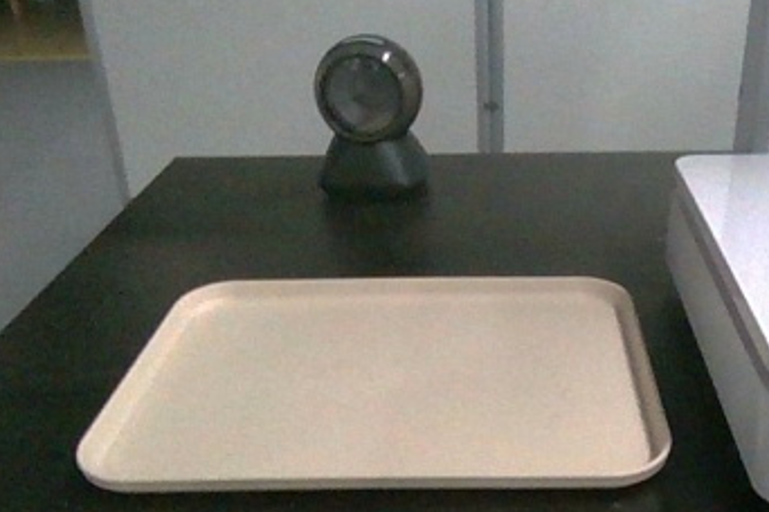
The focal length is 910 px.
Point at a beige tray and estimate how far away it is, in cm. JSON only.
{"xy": [430, 380], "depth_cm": 53.8}
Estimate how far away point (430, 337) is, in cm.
58.3
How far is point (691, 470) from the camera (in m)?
0.460
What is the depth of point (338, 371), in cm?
54.9
